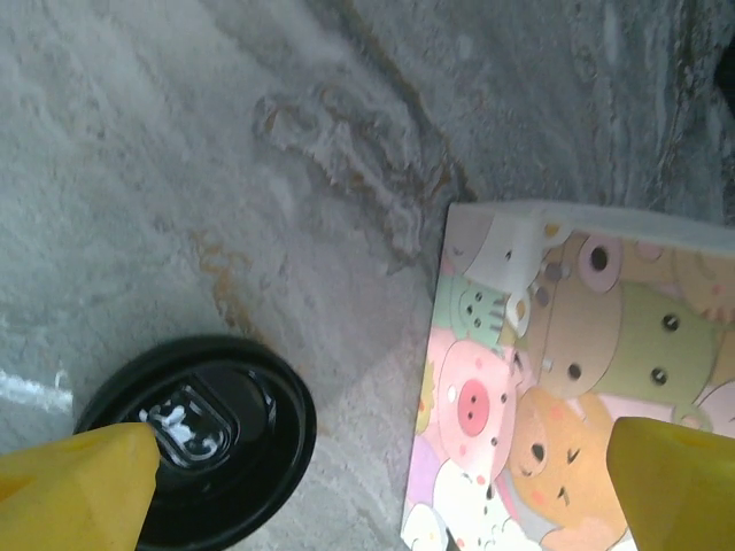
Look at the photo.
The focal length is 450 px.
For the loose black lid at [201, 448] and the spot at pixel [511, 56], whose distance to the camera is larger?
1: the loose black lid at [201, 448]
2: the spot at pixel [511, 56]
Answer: 2
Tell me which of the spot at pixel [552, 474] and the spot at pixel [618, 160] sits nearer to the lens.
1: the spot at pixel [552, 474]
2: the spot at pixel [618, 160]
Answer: 1
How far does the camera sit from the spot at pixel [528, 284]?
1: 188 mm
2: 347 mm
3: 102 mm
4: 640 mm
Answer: 1
